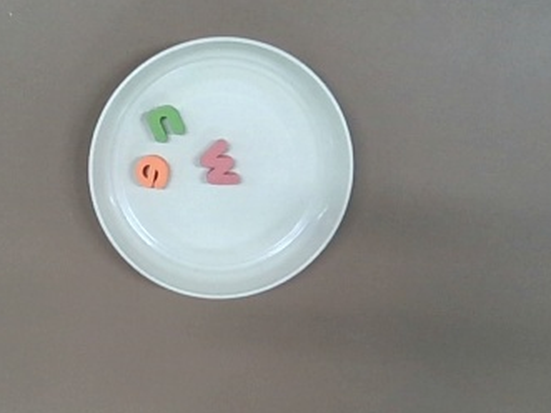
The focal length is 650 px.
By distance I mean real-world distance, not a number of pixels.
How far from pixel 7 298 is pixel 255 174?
0.229m

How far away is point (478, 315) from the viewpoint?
1.857 feet

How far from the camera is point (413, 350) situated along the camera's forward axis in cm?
56.6

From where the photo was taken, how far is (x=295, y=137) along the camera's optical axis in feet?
1.651

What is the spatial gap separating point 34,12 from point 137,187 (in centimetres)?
14.6

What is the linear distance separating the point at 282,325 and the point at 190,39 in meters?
0.242

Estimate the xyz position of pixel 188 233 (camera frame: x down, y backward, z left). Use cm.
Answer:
(2.2, -51.2, 7.0)

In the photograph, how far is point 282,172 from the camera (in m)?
0.510

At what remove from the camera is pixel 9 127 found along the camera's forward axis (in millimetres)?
476

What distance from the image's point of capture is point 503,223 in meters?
0.549

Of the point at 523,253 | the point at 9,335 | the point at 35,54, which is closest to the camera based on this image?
the point at 35,54

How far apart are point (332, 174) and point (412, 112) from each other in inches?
3.04

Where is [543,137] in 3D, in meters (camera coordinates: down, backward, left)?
(-0.052, -0.536, -0.207)

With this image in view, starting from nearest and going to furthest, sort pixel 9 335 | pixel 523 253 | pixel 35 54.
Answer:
pixel 35 54 < pixel 9 335 < pixel 523 253

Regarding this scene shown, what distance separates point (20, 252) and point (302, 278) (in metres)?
0.231

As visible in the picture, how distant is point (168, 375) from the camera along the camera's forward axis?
0.543 metres

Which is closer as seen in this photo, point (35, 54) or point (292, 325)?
point (35, 54)

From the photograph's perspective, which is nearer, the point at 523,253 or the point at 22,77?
the point at 22,77

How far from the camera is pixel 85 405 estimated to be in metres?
0.540

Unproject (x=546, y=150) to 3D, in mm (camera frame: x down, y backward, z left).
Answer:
(-42, -539, -211)

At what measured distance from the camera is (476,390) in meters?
0.584

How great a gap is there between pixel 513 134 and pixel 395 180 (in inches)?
3.82

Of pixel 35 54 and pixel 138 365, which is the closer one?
pixel 35 54
